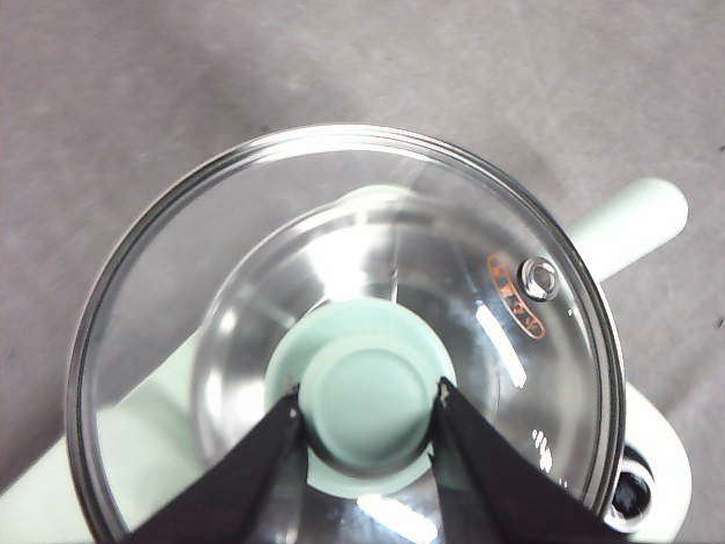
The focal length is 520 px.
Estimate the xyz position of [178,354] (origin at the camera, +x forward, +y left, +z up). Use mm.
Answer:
(165, 58, -26)

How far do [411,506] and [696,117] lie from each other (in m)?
0.359

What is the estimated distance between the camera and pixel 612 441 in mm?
151

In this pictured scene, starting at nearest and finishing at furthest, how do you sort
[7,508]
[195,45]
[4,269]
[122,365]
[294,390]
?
1. [294,390]
2. [122,365]
3. [7,508]
4. [4,269]
5. [195,45]

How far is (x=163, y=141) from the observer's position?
36.8 cm

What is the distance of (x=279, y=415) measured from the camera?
0.334 ft

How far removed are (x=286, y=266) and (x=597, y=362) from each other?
99mm

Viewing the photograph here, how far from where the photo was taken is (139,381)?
157mm

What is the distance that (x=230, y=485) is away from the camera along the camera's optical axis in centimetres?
8.0

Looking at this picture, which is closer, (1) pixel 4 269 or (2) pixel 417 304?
(2) pixel 417 304

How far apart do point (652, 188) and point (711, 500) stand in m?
0.221

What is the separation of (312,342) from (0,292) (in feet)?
1.060

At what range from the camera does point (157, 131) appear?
0.369 m

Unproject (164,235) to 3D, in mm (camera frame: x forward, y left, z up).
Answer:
(150, 56, 11)

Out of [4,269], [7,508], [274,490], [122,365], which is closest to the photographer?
[274,490]

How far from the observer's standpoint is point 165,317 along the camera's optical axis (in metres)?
0.159

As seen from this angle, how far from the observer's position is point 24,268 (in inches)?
13.82

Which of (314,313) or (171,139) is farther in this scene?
(171,139)

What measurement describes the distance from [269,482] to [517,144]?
339mm

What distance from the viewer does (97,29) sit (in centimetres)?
38.3

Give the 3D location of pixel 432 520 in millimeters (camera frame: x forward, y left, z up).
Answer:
(164, -22, -78)

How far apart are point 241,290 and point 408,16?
302 millimetres

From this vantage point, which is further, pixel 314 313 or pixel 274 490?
pixel 314 313
